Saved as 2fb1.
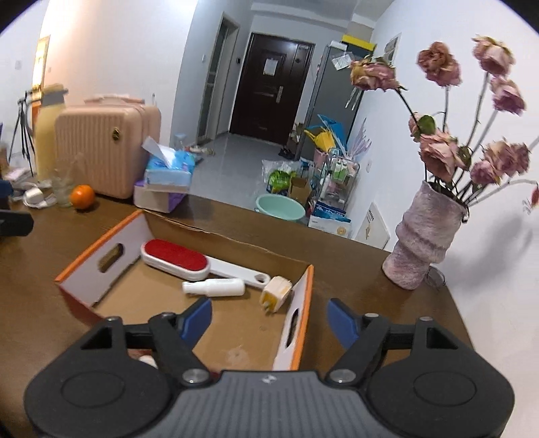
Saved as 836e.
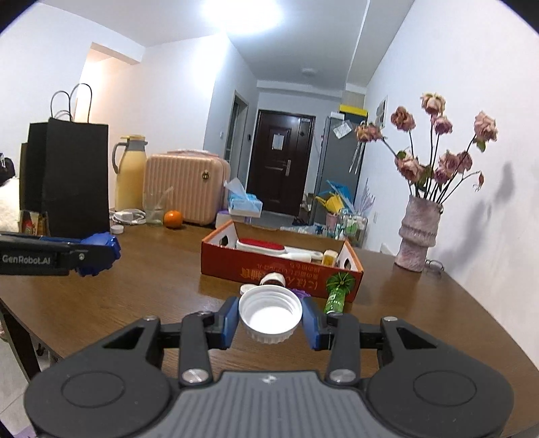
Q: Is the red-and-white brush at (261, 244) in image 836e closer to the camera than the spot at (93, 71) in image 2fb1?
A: yes
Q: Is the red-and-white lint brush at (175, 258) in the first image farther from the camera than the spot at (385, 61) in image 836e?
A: no
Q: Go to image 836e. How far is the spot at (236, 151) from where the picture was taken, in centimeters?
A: 429.9
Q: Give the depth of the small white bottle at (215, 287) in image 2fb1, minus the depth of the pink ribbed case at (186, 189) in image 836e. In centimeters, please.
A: -42.3
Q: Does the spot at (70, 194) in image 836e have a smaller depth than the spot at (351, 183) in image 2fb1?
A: yes
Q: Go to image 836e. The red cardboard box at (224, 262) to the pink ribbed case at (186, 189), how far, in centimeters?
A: 42.7
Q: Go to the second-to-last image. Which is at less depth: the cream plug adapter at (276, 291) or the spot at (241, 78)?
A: cream plug adapter at (276, 291)
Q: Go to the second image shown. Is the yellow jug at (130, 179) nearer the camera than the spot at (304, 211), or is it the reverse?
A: yellow jug at (130, 179)
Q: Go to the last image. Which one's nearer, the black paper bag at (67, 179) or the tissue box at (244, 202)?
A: black paper bag
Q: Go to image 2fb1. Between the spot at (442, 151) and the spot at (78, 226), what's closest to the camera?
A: spot at (442, 151)
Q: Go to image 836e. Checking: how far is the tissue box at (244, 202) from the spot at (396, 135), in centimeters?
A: 157.3
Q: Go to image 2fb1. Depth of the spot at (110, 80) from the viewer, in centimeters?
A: 210.5
